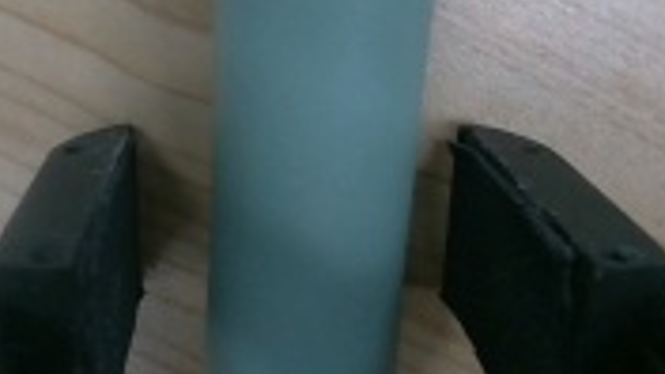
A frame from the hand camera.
Please compute the straight-line distance between the surface at [493, 134] and the surface at [511, 103]. In centimetres, please. -> 0.7cm
Determine whether the surface at [421, 9] or the surface at [640, 9] is closer to the camera. -> I'd say the surface at [421, 9].
Compute the depth of the surface at [17, 85] in camera coordinates. In centimetres, please. -> About 9.9cm.
